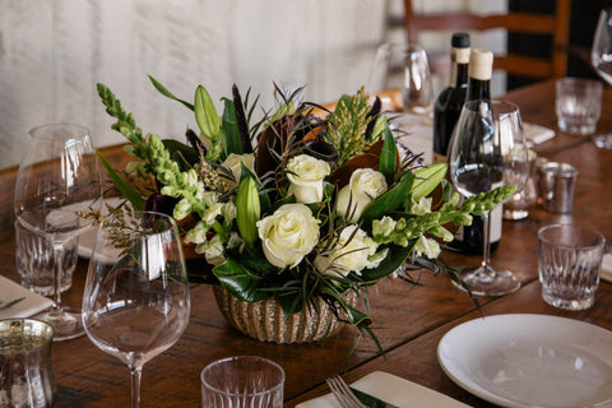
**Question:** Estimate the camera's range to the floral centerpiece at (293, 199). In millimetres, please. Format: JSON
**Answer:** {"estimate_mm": 1344}

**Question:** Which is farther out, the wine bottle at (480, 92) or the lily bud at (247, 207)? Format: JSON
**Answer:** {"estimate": "wine bottle"}

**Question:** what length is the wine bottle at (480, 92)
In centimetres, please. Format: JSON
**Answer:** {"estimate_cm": 26.9}

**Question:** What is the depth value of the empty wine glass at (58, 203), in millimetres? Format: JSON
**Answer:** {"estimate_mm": 1443}

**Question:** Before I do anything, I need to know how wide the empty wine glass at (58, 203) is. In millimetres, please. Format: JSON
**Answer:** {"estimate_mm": 97}

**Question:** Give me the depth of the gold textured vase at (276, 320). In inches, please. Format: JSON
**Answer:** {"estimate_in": 55.3}

